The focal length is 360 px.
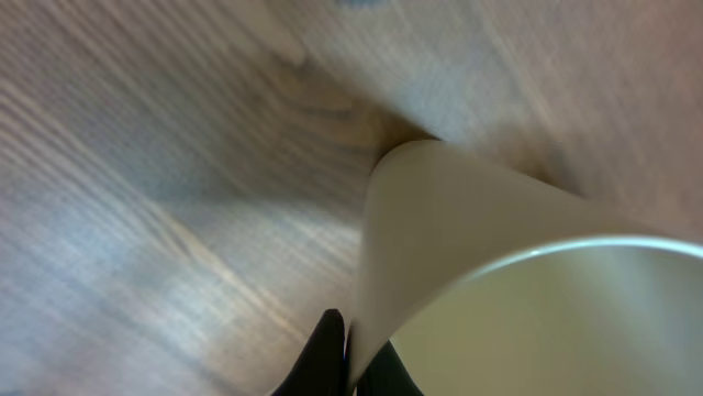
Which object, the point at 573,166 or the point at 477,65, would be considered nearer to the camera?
the point at 477,65

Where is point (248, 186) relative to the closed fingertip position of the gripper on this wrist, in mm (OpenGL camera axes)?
(-62, 42, -121)

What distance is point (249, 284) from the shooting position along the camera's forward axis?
23.7 centimetres

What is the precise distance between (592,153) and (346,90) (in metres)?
0.178

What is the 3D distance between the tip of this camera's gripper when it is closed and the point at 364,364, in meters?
0.033

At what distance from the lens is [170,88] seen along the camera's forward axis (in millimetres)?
192

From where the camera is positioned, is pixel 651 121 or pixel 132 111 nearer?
pixel 132 111

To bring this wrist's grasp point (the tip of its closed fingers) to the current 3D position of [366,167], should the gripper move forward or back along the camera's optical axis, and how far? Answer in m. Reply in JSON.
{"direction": "forward", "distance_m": 0.129}

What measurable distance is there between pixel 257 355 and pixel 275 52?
20.4cm

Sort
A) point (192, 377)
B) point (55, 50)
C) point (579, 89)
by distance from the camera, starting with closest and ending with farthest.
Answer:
point (55, 50)
point (579, 89)
point (192, 377)

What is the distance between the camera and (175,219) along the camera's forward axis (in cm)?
21.5

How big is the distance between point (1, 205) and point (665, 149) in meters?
0.426

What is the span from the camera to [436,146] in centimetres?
21.1

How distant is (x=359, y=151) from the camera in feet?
0.722

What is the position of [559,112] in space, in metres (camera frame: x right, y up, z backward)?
(0.136, 0.057, -0.233)

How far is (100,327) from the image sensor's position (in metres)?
0.229

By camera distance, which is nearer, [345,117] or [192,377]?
[345,117]

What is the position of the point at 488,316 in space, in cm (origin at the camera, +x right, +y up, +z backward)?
(5.2, -4.5, -13.6)

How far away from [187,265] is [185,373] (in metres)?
0.086

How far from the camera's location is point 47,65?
0.180 meters

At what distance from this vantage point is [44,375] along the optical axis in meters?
0.234

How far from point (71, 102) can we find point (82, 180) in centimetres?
4.3

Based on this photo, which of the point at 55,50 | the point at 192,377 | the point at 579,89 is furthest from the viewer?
the point at 192,377

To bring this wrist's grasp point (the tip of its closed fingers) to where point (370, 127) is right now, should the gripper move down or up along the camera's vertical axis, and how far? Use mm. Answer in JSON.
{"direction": "up", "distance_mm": 77}

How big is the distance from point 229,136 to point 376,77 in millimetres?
92

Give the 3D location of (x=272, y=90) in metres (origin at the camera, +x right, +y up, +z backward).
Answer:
(-0.045, 0.061, -0.201)

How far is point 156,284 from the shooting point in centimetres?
22.6
